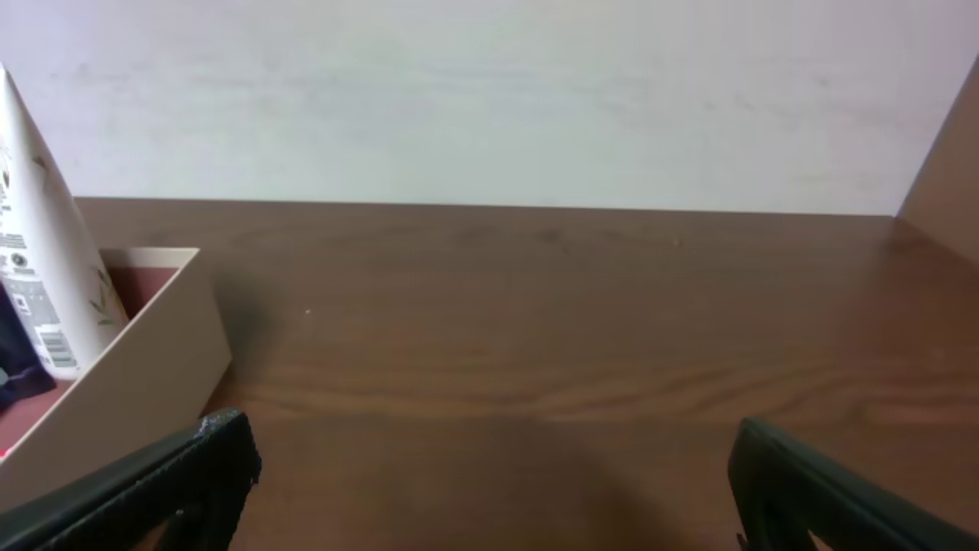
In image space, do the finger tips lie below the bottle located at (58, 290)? Yes.
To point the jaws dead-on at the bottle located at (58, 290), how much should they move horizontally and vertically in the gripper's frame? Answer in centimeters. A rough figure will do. Move 24 centimeters to the left and 5 centimeters down.
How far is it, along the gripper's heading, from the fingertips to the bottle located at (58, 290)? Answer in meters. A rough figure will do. Around 0.17 meters to go.
